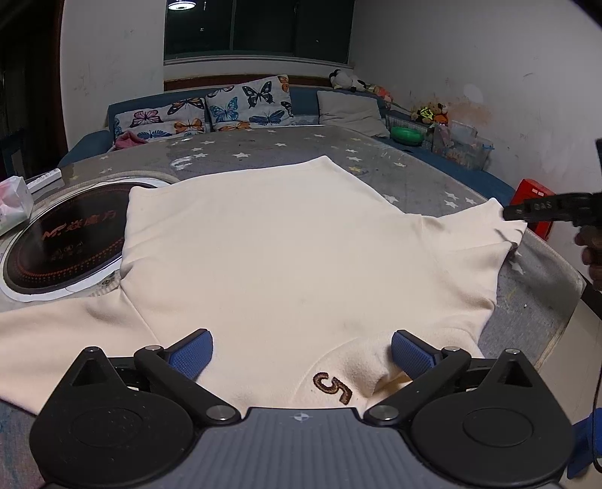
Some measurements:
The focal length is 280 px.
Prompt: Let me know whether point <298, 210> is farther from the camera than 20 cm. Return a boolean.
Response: true

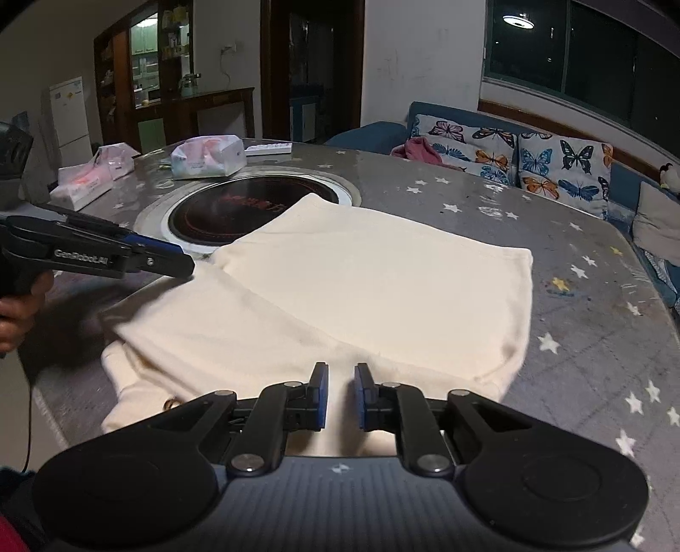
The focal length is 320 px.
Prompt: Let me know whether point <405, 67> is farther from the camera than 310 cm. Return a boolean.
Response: false

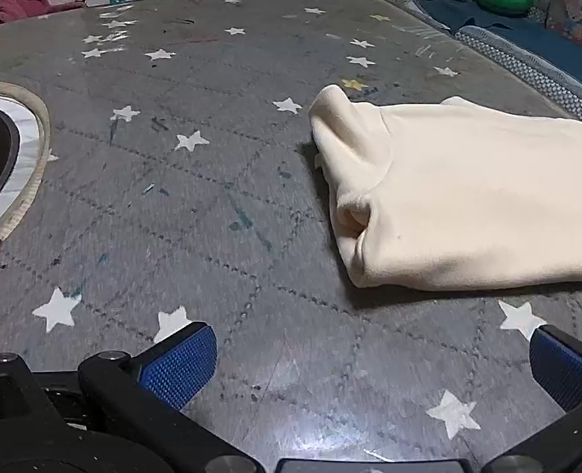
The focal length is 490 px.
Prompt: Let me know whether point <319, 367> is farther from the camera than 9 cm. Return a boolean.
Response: true

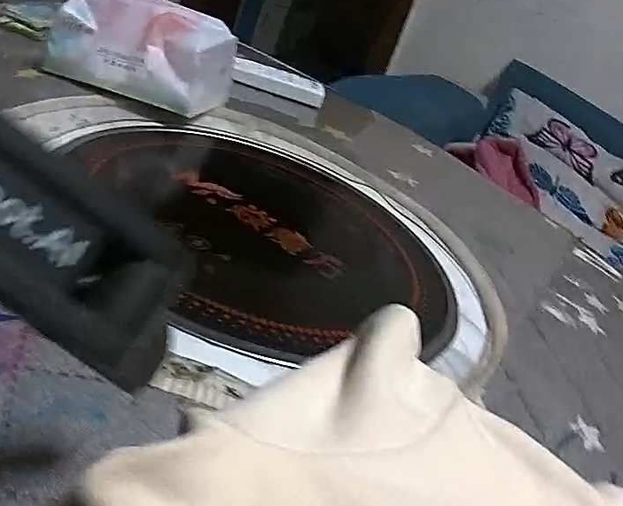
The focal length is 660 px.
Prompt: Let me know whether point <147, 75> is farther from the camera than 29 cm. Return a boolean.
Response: true

